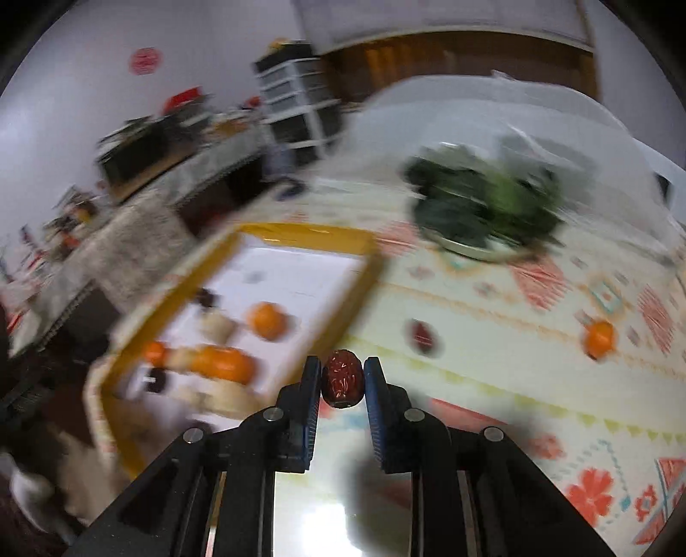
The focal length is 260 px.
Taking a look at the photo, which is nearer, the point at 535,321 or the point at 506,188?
the point at 535,321

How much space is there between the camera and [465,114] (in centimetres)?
35.3

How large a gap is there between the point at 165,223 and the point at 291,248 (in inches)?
31.27

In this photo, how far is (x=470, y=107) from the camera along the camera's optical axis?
338 mm

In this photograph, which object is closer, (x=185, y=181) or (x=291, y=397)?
(x=291, y=397)

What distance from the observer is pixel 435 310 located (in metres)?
0.23

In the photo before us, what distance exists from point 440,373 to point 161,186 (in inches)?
52.94

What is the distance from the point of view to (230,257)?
363 millimetres

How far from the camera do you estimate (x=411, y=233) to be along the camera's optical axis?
0.32 m

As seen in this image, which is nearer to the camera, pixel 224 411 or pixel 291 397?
pixel 291 397

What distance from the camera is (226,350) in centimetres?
21.0

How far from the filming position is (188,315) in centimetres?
31.1

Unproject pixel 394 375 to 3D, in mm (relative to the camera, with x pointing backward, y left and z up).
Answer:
(-194, -43, -61)

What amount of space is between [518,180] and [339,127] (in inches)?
55.37

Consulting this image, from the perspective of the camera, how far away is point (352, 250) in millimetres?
291

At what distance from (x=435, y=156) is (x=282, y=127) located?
1.23 metres

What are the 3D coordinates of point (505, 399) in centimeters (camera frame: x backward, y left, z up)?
(-15.2, -12.1, -7.4)

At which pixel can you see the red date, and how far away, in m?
[341,378], 0.110 m

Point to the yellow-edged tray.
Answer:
[299, 232]
